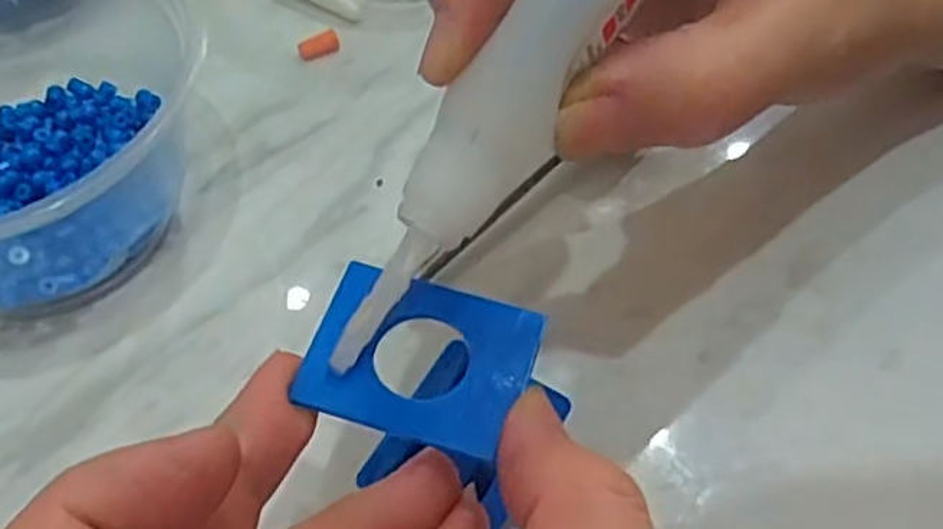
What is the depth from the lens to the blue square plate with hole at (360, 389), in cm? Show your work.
Edges: (319, 325), (526, 387)
Actual span across the view ≈ 4.0 cm
Apparent span = √((526 - 319)² + (387 - 325)²) = 216 px
Focal length ≈ 880 px
Distance = focal length · actual span / apparent span = 880 · 4.0 / 216 = 16.3 cm
